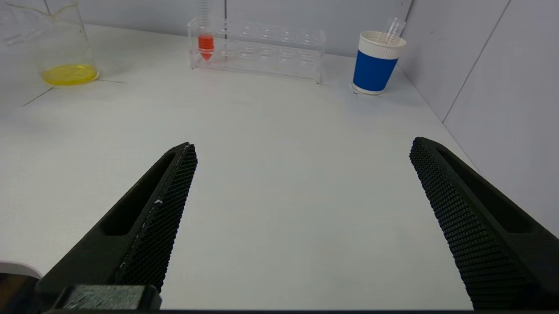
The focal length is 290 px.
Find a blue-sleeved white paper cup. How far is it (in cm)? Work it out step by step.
Location: (377, 53)
Edge pixels: (374, 94), (382, 43)
Size in the image = √((382 − 374)² + (94 − 43)²) = 52 px
Physical size ≈ 8.7 cm
Distance = focal length × physical size / size in the image = 290 × 8.7 / 52 = 48.5 cm
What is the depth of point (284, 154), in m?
0.345
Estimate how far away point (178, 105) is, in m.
0.406
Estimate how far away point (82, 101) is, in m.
0.389
